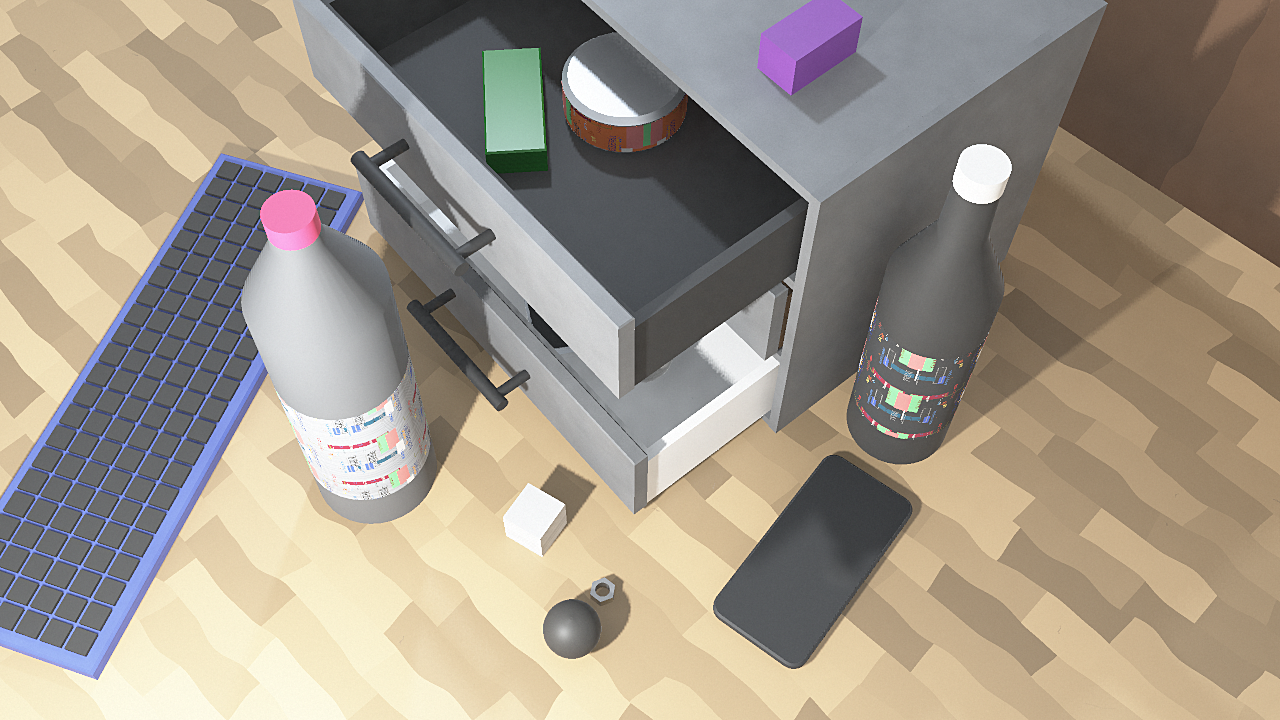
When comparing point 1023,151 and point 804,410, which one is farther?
point 804,410

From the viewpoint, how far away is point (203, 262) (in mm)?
1085

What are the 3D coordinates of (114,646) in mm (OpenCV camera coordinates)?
(-360, 196, 932)

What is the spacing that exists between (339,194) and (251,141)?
11.3 cm

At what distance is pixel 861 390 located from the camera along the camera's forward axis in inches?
38.42

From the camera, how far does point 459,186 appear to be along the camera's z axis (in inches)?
32.90

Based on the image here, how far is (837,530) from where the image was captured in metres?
0.977

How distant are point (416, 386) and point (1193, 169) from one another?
73.3 centimetres

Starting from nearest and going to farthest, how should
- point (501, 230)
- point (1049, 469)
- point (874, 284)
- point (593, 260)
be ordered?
1. point (501, 230)
2. point (593, 260)
3. point (874, 284)
4. point (1049, 469)

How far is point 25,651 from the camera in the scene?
3.024 ft

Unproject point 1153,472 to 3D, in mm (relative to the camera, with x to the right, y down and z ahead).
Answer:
(382, 84, 1013)

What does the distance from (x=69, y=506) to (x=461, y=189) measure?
391 millimetres

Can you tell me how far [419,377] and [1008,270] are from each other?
48.1 cm

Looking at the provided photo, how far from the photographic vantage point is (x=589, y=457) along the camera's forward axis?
989 millimetres

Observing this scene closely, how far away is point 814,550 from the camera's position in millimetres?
969

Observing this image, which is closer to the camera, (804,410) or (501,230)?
(501,230)

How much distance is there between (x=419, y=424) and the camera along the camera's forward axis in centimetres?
93.1
